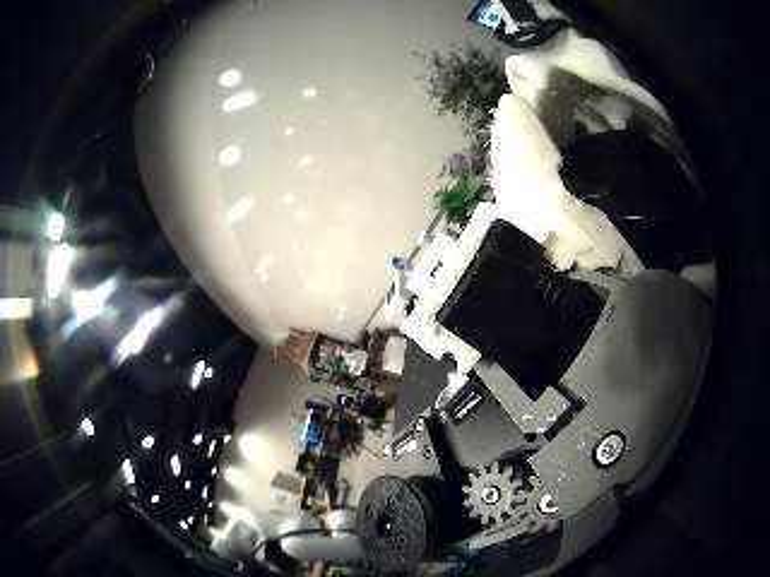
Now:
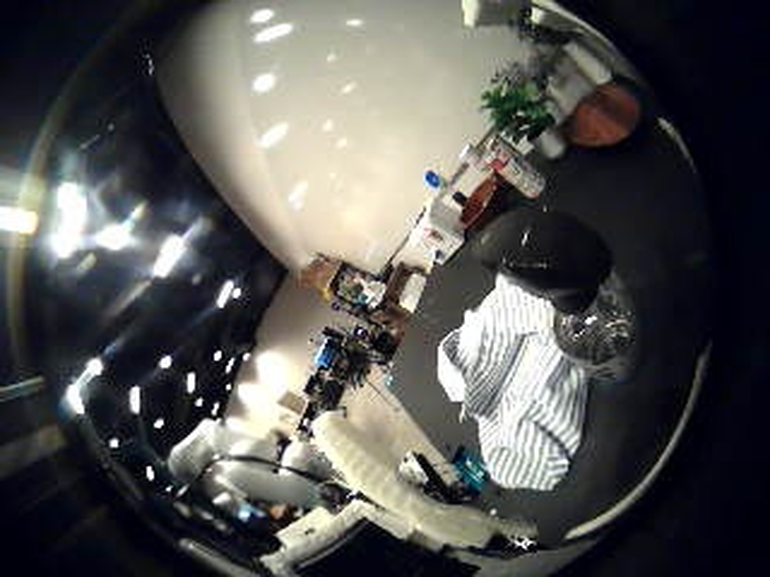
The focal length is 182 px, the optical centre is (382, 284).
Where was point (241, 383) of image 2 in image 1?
[227, 467]
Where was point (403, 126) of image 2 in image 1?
[365, 215]
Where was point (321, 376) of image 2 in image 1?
[311, 452]
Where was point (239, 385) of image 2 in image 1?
[225, 469]
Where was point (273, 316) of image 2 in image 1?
[248, 394]
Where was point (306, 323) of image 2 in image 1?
[287, 399]
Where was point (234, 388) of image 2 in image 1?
[220, 472]
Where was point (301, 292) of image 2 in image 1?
[279, 368]
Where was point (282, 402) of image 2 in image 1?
[276, 483]
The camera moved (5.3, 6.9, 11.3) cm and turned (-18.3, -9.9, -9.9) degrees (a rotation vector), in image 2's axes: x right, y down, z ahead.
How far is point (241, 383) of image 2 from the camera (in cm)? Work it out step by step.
Match in image 1: (227, 467)
Lens distortion: too large to triangulate
Depth by eye ≈ 501.2 cm
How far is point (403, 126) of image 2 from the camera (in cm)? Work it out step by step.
Match in image 1: (365, 215)
Lens distortion: too large to triangulate
Depth by eye ≈ 61.7 cm
